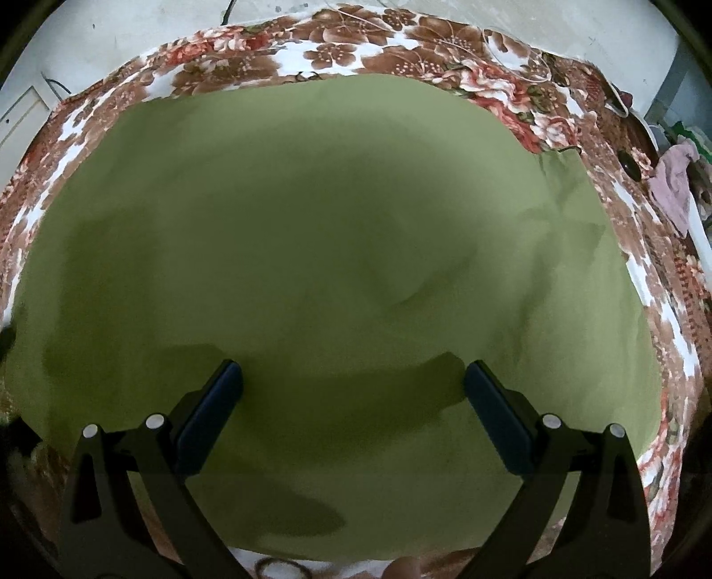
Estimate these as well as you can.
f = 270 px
[request] Quick one: the spot at (387,476) or the spot at (444,242), which is farther out from the camera?
[reply] spot at (444,242)
[request] Report the depth value at the spot at (252,345). (Unit: inches) Digits only.
[reply] 4.8
[request] camera to the spot at (430,66) distance pls
(Unit: inches) Digits only.
[reply] 13.8
[request] Tell me how far into the scene the spot at (435,327) sits, measured from the camera. (Unit: inches) Digits only.
[reply] 5.3
[request] What depth would a depth sensor at the camera report for the spot at (350,398)? (Unit: inches) Digits only.
[reply] 4.6
[request] What is the distance between the camera and the spot at (252,320)? (Unit: inches) Digits only.
[reply] 5.0
